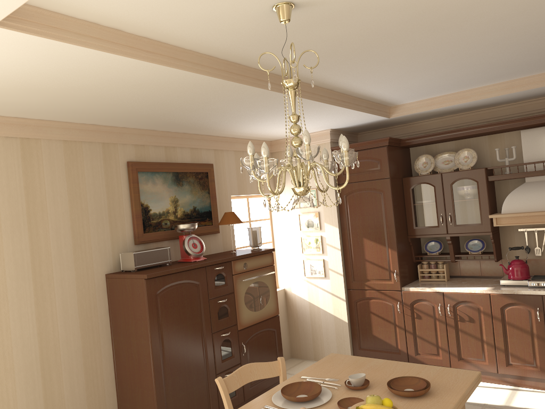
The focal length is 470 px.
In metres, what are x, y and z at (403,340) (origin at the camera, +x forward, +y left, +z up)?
(4.64, -1.29, -1.33)

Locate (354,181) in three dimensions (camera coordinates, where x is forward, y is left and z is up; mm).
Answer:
(4878, -850, 234)

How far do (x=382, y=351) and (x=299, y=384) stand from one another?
2607 mm

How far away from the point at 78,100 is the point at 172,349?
187 centimetres

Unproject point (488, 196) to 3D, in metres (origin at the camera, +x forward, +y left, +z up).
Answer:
(4.39, -2.01, 0.07)

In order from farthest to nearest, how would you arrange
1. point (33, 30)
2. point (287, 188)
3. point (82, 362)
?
point (287, 188) > point (82, 362) > point (33, 30)

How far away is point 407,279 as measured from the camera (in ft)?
15.6

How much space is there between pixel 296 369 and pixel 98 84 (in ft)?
11.9

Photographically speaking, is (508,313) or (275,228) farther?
(275,228)

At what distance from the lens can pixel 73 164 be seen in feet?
11.5

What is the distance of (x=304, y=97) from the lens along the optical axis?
3426 millimetres

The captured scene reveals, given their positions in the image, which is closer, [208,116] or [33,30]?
[33,30]

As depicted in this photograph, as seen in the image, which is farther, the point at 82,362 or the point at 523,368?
the point at 523,368

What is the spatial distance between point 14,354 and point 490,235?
4.00 meters

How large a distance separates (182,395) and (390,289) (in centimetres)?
226

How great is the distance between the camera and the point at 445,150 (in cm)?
489

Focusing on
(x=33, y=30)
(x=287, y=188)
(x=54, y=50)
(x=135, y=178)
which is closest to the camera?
(x=33, y=30)

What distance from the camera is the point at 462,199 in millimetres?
4534

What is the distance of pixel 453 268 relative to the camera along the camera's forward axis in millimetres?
4895

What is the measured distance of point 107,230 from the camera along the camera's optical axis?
3.69m

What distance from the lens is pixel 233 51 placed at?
258 cm

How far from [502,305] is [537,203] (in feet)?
3.07

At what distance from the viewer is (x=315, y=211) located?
5.14 meters
